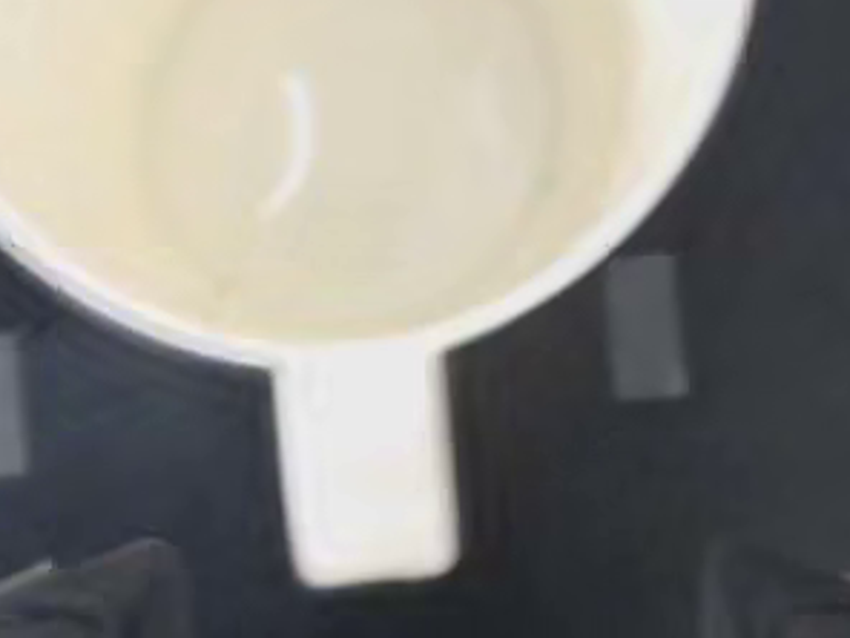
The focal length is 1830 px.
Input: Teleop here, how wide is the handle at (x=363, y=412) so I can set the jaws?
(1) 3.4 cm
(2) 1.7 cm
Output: (2)
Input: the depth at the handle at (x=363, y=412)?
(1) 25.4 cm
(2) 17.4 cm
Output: (2)
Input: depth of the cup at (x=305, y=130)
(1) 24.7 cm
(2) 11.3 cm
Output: (1)
